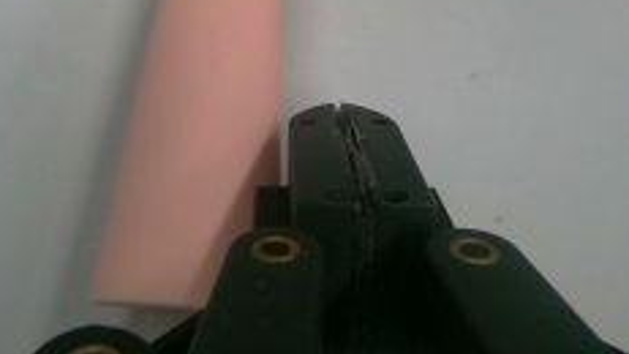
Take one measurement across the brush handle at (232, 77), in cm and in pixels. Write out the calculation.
Physical size ≈ 2.3 cm
Edges: (148, 59), (278, 87)
Size in the image = sqrt((278 - 148)^2 + (87 - 59)^2) = 133 px
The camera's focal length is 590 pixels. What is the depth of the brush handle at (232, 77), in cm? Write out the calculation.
Distance = focal length * physical size / size in the image = 590 * 2.3 / 133 = 10.2 cm
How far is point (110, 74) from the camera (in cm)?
13.3
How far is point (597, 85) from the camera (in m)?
0.14
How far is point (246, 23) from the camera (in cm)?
10.9
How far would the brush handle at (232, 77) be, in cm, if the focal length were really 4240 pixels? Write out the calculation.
Distance = focal length * physical size / size in the image = 4240 * 2.3 / 133 = 73.3 cm
